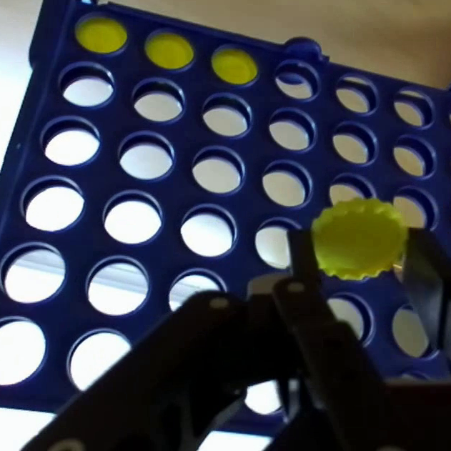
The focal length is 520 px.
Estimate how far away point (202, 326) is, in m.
0.108
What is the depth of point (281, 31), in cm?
35.1
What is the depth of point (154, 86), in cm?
27.3
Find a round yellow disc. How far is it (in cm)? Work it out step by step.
Pixel: (167, 48)
Endpoints: (145, 51), (193, 51)
Size in pixels = 193 - 145 = 48 px
True size ≈ 2.5 cm
Distance = focal length × true size / size in pixels = 520 × 2.5 / 48 = 27.1 cm
